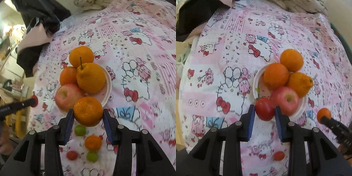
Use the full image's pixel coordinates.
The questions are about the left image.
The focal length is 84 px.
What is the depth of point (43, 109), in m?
0.310
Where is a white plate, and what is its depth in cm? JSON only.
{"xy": [108, 86], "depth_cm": 22.3}
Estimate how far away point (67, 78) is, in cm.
24.7
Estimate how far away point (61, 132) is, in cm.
7.2
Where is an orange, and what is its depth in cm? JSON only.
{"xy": [88, 111], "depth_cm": 10.1}
